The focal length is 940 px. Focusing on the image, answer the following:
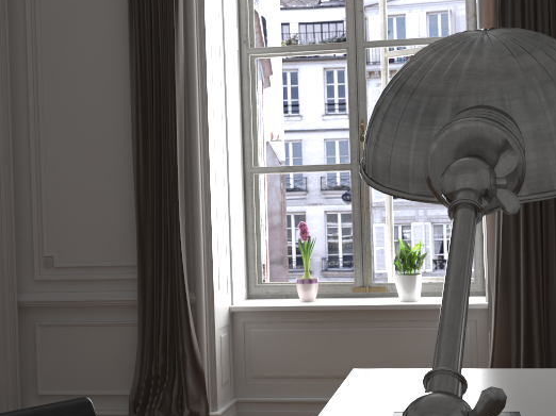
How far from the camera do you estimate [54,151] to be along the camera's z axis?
5373mm

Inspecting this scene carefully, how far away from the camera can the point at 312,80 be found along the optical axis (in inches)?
338

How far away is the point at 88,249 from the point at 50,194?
0.39m

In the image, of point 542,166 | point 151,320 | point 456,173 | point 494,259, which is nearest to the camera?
point 456,173

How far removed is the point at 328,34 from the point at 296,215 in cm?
168

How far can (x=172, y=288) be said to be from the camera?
5106 mm

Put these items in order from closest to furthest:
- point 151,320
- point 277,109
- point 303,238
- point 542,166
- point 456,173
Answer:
point 456,173, point 542,166, point 151,320, point 303,238, point 277,109

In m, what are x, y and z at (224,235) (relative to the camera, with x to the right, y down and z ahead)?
(-0.31, 0.16, 5.41)

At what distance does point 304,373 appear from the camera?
544 centimetres

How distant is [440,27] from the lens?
27.5 feet

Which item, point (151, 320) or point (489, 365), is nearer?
point (489, 365)

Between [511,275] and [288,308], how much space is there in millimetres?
1339

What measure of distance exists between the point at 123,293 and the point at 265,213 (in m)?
3.44

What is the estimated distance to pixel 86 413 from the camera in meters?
1.88

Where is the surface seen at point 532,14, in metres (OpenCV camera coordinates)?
(1.28, -0.97, 4.67)

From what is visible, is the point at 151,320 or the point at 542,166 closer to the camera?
the point at 542,166

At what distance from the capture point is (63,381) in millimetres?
5375

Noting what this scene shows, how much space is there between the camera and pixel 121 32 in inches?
208

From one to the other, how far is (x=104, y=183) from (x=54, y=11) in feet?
3.33

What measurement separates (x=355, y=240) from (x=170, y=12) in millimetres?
1725

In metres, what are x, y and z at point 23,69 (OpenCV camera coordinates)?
(-1.44, -0.79, 5.41)

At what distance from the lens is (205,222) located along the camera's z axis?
517 cm

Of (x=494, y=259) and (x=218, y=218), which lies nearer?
(x=494, y=259)
